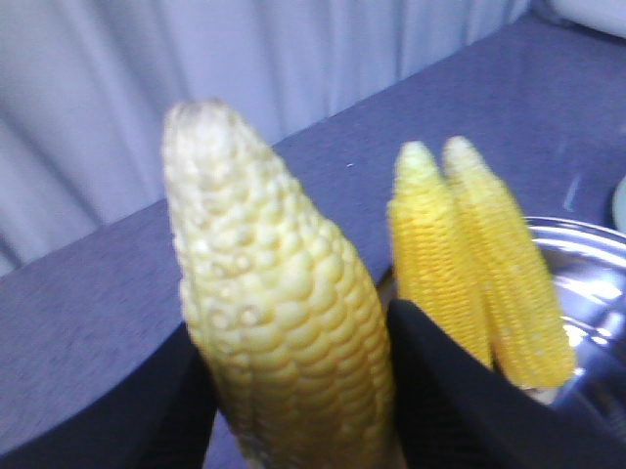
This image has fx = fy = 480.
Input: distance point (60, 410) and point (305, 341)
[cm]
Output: Around 41.3cm.
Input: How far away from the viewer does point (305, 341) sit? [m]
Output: Around 0.086m.
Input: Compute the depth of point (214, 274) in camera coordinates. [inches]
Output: Around 3.4in.
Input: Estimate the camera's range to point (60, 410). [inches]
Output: Around 16.3in.
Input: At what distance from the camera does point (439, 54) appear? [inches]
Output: Around 28.4in.
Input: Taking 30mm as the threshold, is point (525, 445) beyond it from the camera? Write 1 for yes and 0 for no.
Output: 1
